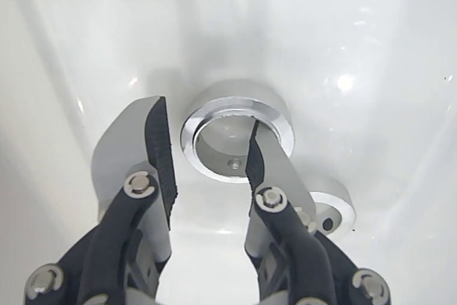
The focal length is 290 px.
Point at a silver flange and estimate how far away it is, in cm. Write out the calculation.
Pixel: (217, 127)
Edges: (187, 158), (283, 101)
Size in pixels = √((283 - 187)² + (158 - 101)²) = 112 px
True size ≈ 5.0 cm
Distance = focal length × true size / size in pixels = 290 × 5.0 / 112 = 12.9 cm
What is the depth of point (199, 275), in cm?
23.3
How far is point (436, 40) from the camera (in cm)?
10.5
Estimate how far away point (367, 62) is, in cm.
11.3
